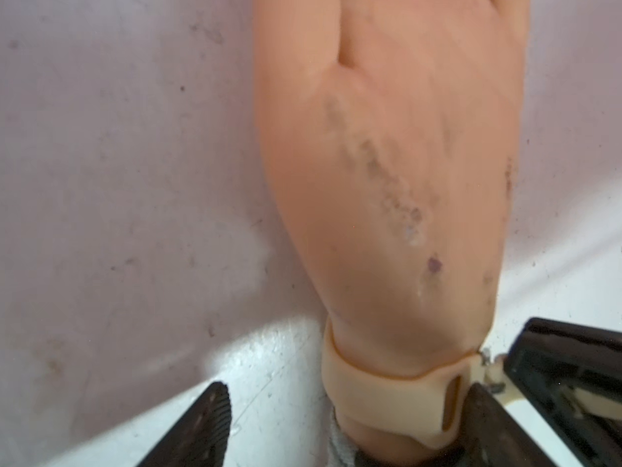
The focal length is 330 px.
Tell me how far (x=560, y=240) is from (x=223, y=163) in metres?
0.17

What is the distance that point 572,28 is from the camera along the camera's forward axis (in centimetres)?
13.0

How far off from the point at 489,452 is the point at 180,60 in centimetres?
11.3

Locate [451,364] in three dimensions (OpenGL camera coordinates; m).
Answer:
(0.040, -0.035, -0.093)

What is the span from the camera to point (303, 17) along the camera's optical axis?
0.06 metres

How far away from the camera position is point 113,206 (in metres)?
0.09

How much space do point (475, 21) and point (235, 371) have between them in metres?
0.12

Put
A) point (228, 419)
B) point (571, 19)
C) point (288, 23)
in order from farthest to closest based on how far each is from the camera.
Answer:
point (571, 19) > point (228, 419) > point (288, 23)

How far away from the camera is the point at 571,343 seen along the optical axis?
0.10 meters

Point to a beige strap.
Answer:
[382, 398]

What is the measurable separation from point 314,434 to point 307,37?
130mm

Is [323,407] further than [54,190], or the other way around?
[323,407]

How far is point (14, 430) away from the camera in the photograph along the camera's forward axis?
93 millimetres

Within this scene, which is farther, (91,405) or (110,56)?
(91,405)

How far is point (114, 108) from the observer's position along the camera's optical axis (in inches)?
3.15

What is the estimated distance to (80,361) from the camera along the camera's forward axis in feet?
0.31

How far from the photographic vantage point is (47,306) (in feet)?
0.29

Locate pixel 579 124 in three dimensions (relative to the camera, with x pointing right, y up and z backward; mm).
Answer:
(130, 49, -148)
